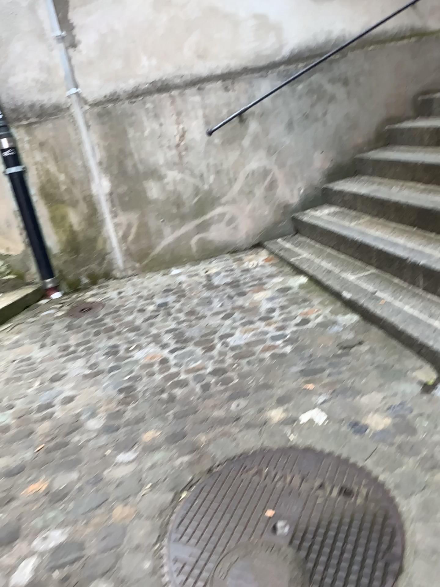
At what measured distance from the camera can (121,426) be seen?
205 centimetres

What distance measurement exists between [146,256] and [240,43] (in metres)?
1.78

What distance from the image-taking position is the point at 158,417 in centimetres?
206

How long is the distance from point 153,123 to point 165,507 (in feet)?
9.50

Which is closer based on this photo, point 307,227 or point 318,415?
point 318,415

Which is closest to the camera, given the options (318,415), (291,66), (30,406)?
(318,415)

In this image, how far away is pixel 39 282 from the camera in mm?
3789

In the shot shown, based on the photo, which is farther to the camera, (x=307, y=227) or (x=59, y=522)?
(x=307, y=227)

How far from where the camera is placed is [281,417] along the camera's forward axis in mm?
1907

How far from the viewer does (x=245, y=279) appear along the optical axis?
3250 millimetres

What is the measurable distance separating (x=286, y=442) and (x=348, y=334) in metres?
0.79

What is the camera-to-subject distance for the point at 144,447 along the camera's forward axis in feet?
6.22

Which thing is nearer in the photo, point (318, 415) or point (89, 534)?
point (89, 534)

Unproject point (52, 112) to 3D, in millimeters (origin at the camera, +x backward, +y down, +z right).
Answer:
(-3580, -1280, -1219)

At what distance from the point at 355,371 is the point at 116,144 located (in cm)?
255

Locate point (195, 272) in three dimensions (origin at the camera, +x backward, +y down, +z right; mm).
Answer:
(-3545, -103, -175)

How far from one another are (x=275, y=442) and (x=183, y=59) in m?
2.99

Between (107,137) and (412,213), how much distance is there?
7.35 ft

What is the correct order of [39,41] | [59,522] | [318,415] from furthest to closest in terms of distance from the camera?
[39,41] → [318,415] → [59,522]

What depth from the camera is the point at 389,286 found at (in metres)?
2.59

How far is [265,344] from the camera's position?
8.04 feet

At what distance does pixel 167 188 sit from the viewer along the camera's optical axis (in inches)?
151

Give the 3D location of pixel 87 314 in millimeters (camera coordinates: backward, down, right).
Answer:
(-3205, 178, -865)
